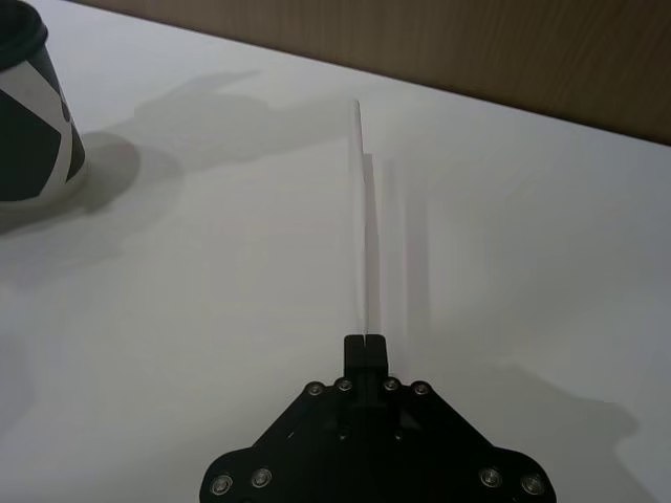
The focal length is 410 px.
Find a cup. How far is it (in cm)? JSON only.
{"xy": [43, 170], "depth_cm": 23.6}
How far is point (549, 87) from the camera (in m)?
0.326
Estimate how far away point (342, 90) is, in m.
0.354
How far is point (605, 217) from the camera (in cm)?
27.0
